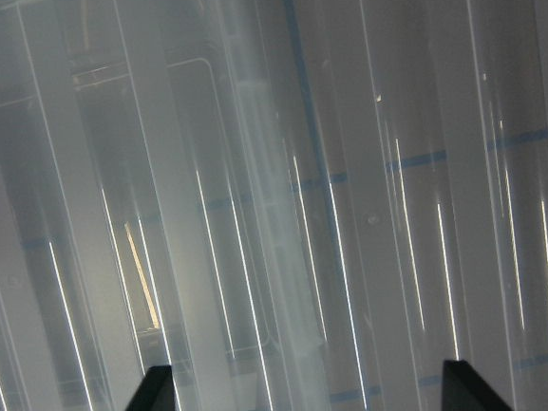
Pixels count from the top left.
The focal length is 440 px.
[INFO] depth at pixel (14, 336): 0.477 meters.
[INFO] camera range to pixel (136, 121): 0.451 meters.
[INFO] pixel (539, 252) distance to camera: 0.468 meters.
[INFO] camera depth of pixel (108, 103): 0.448 meters.
[INFO] pixel (287, 146) depth value: 0.458 meters.
[INFO] pixel (524, 130) distance to camera: 0.452 meters.
[INFO] depth of pixel (404, 120): 0.453 meters.
